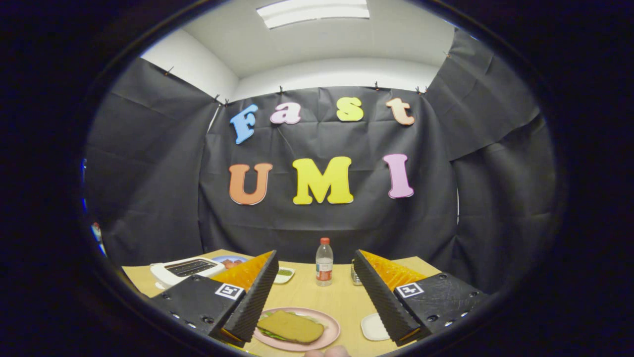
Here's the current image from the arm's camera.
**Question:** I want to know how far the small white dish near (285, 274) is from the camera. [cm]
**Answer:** Approximately 56.3 centimetres

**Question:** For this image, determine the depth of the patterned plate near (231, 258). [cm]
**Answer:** Approximately 64.7 centimetres

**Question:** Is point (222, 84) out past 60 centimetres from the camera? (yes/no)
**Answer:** Yes

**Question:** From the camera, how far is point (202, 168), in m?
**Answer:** Approximately 0.909 metres

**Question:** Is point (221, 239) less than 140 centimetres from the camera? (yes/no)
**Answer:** Yes

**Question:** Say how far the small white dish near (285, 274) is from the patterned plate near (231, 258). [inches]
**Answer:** Approximately 13.1 inches

